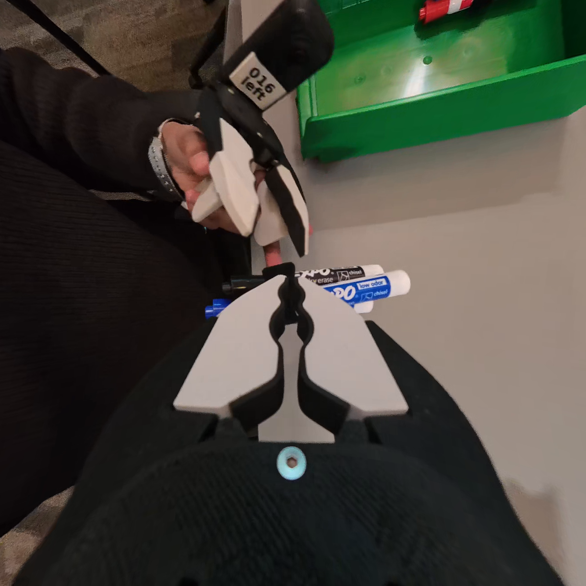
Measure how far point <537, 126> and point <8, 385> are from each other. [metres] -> 0.562 metres
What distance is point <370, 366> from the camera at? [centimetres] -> 7.7 centimetres
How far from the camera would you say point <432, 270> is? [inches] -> 11.6 inches
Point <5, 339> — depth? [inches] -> 8.0 inches
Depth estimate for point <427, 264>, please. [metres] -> 0.295 metres
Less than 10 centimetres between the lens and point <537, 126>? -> no
